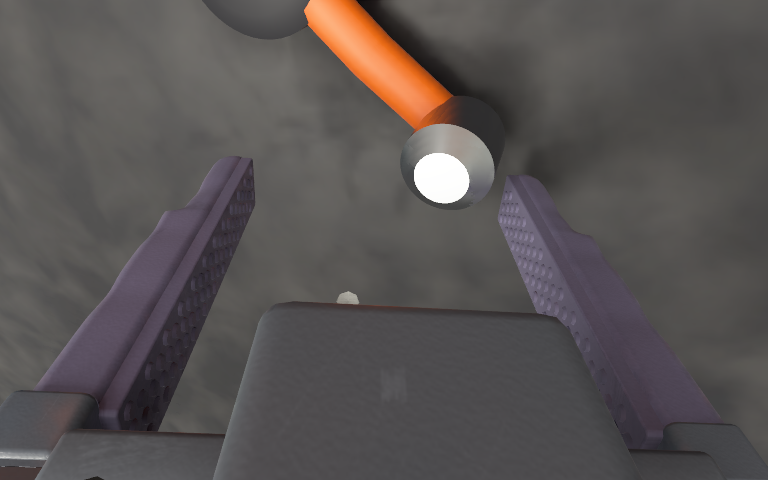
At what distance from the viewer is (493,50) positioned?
0.16 meters

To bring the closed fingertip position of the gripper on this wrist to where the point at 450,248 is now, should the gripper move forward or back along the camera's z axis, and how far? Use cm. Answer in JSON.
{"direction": "forward", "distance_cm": 4.2}

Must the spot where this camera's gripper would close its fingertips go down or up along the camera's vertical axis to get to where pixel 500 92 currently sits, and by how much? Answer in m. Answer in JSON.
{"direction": "up", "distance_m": 0.031}

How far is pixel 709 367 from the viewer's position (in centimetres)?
20.2

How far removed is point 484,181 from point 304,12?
2.96 inches

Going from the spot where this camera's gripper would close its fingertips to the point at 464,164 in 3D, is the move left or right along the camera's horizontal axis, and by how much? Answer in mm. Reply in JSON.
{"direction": "right", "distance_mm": 23}

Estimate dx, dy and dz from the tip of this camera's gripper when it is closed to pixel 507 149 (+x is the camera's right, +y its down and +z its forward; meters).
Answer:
(0.044, -0.015, 0.009)

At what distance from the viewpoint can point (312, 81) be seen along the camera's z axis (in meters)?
0.19

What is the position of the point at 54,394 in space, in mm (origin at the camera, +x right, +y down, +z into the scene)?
(-48, 22, 74)

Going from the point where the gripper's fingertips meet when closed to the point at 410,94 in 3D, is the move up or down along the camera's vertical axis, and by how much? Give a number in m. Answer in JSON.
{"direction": "up", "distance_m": 0.028}

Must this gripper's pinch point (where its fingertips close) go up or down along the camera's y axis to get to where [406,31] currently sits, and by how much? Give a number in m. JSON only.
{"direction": "up", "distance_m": 0.051}

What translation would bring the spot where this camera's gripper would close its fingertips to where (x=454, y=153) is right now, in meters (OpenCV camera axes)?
(0.021, -0.007, -0.028)

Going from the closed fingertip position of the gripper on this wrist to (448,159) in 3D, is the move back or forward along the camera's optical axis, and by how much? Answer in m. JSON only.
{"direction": "back", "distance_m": 0.027}

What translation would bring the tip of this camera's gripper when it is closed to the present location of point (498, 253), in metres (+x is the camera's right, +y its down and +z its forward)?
(0.047, 0.022, 0.036)

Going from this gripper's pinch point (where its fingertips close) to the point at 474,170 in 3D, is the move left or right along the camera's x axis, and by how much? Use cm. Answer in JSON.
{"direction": "right", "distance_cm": 2.6}

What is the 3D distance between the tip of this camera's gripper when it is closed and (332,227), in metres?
0.06

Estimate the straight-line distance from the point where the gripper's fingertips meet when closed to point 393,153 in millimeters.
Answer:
30

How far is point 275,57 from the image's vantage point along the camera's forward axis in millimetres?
186
